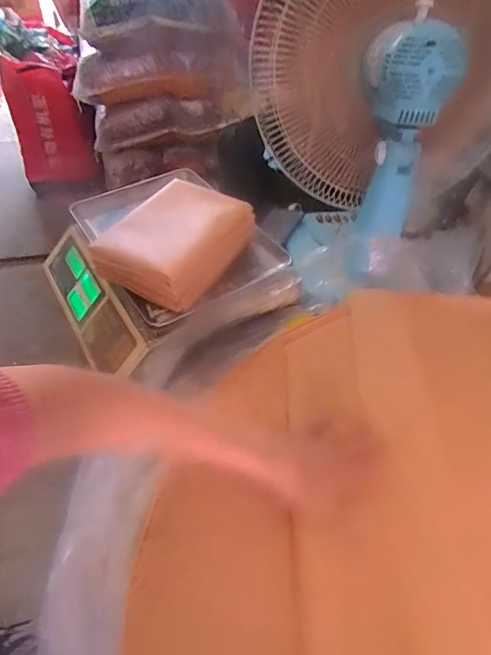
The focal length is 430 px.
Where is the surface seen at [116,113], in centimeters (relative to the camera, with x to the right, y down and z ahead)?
(-42.6, -70.3, 142.2)

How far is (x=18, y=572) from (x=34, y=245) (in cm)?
121.6

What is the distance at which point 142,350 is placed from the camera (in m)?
0.574

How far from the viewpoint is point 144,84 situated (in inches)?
52.85

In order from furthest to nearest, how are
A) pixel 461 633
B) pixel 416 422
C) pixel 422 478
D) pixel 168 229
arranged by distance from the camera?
pixel 168 229 > pixel 416 422 > pixel 422 478 > pixel 461 633

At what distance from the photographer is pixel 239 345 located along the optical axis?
2.111ft

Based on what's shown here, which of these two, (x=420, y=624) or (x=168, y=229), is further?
(x=168, y=229)

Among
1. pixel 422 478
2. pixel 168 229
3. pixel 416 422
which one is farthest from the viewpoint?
pixel 168 229

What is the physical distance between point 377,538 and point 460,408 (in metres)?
0.212

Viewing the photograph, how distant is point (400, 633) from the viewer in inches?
15.84

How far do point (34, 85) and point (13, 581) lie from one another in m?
1.401

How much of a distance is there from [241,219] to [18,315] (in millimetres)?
1274

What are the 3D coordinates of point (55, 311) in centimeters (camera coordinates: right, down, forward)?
(-70.3, -5.9, 159.9)

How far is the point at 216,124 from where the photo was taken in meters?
1.434

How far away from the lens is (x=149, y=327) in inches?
22.77

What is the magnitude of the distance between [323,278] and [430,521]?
36.3 centimetres

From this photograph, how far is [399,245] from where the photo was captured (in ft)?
2.209

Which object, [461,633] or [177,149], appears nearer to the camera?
[461,633]

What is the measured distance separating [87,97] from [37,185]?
0.525m

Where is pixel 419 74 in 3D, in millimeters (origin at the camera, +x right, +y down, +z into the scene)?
(202, -293, 502)

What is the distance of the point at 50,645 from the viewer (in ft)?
1.390

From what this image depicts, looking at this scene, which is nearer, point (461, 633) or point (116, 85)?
point (461, 633)

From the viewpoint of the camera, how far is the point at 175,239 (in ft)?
2.109
